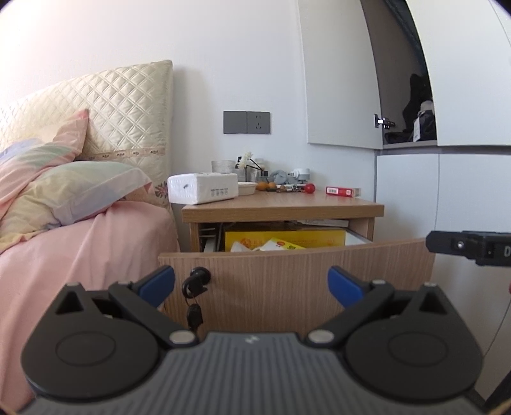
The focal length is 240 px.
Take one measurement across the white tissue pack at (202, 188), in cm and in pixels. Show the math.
True size ≈ 16.2 cm
Edge pixels: (168, 191), (238, 185)
Size in the image = √((238 − 168)² + (191 − 185)²) = 70 px
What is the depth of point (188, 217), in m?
0.411
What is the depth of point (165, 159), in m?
0.737
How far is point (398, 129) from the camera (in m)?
0.823
